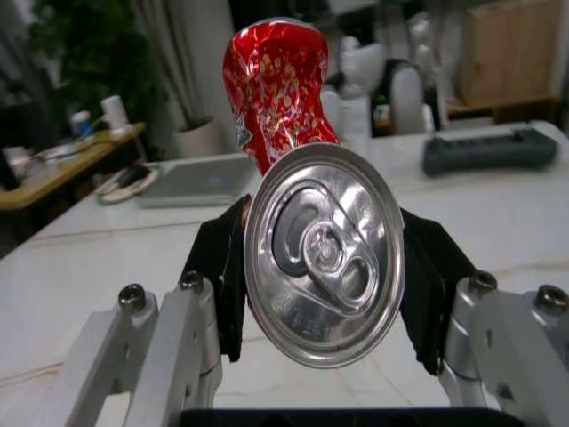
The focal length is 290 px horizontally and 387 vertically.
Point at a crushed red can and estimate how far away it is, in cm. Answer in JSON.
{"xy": [277, 84], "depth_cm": 13.3}
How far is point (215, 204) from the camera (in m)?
0.564
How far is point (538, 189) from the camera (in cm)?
38.0
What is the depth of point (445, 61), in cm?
174.8
